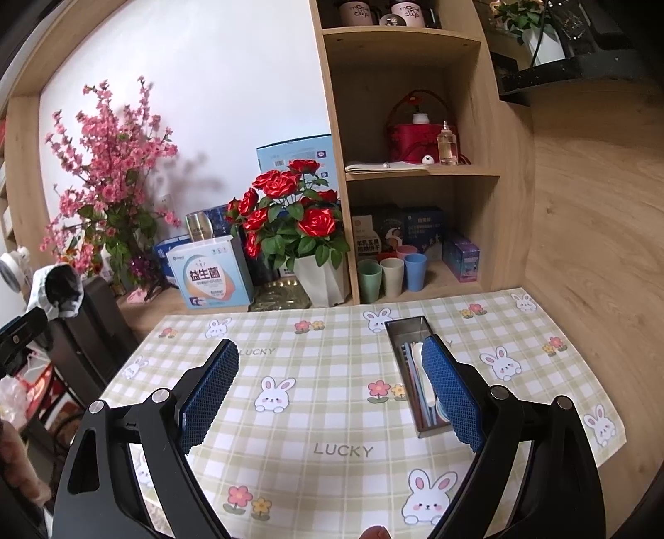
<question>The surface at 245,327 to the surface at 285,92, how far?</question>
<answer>83.5 centimeters</answer>
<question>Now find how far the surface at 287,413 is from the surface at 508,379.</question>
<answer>43.5 centimeters</answer>
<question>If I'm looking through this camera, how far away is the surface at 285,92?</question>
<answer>77.0 centimeters</answer>
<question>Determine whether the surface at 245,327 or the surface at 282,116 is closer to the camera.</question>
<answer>The surface at 245,327</answer>
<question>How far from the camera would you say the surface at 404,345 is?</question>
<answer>54.0 centimeters</answer>
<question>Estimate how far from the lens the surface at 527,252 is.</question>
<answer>59.5 centimeters</answer>
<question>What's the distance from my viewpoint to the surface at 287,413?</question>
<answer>42.0 centimeters</answer>
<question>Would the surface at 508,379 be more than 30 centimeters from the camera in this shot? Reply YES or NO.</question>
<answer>YES</answer>
